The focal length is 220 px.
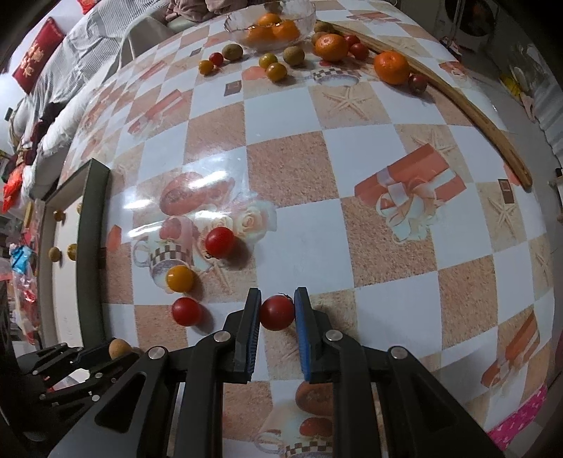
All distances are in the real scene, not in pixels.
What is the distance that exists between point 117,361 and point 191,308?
0.299ft

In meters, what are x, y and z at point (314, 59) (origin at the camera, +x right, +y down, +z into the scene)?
(0.045, -0.210, 0.184)

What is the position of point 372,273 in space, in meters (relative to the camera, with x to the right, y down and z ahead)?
(0.065, 0.023, 0.135)

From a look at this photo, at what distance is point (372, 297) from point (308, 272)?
4.8cm

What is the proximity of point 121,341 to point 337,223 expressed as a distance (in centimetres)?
21.4

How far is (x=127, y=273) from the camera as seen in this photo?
7.08 inches

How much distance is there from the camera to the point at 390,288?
130mm

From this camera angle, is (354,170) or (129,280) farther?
(129,280)

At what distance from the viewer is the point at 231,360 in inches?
2.80

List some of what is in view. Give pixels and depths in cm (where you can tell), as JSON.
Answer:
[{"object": "glass bowl", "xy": [306, 17]}, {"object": "curved wooden strip", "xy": [457, 102]}, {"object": "red cherry tomato", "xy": [276, 312], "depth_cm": 11.4}]

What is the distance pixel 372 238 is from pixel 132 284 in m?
0.22

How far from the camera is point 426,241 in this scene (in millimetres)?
130

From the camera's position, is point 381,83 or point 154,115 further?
point 154,115

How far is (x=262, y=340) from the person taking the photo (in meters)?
0.14

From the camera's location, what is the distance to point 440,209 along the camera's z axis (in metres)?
0.13

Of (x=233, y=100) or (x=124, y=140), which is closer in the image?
(x=233, y=100)

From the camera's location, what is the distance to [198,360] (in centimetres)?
6.5

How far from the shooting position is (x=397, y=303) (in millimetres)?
127
